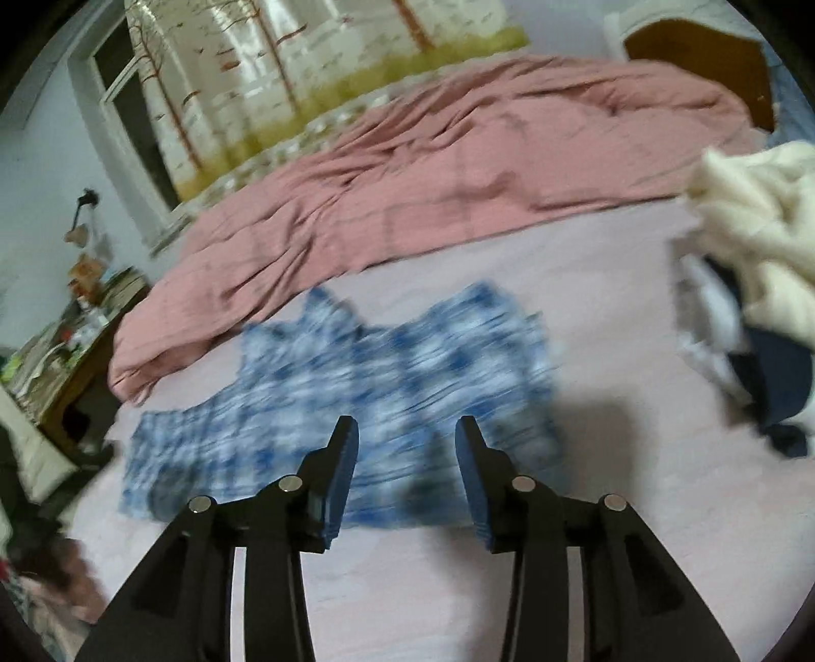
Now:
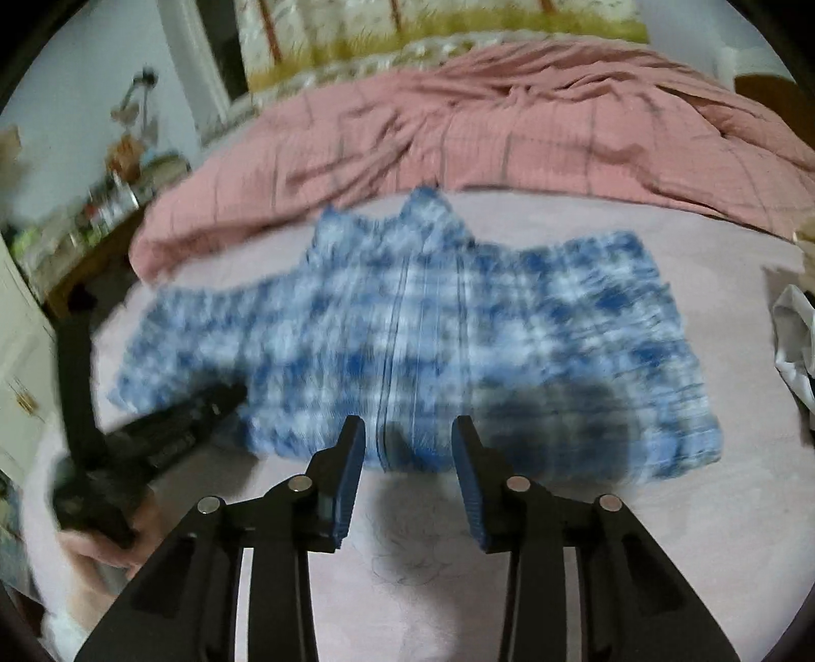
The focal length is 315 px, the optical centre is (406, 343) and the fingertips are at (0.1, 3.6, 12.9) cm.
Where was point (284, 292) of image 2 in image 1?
[226, 403]
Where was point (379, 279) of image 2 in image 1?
[283, 386]
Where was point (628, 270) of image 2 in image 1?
[476, 324]
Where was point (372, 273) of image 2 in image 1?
[278, 382]
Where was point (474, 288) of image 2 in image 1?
[350, 379]
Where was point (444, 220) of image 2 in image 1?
[331, 318]
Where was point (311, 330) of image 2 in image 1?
[240, 435]
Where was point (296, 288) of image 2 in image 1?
[232, 400]
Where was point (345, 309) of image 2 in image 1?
[260, 415]
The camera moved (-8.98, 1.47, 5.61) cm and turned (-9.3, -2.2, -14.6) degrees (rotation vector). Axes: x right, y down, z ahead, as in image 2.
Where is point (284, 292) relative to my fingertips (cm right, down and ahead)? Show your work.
In image 1: (226, 403)
Lens distortion: too large to triangulate
Depth ≈ 26.8 cm
Right of the camera ≈ -11.0 cm
Down from the camera ≈ -4.7 cm
Offset = (right, down, depth) − fingertips = (-11.0, -4.7, 26.8) − (0.1, 3.6, 12.9) = (-11.1, -8.3, 13.9) cm
Would the fingertips close on that exact spot? no
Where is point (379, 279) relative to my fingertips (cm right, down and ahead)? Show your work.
In image 1: (283, 386)
Lens distortion: too large to triangulate
Depth ≈ 23.5 cm
Right of the camera = (x − centre x) × depth ÷ focal length = (379 − 406) × 23.5 ÷ 315 = -2.0 cm
Down from the camera = (y − centre y) × depth ÷ focal length = (279 − 343) × 23.5 ÷ 315 = -4.8 cm
Offset = (right, down, depth) − fingertips = (-2.0, -4.8, 23.5) − (0.1, 3.6, 12.9) = (-2.1, -8.4, 10.6) cm
Would the fingertips close on that exact spot? no
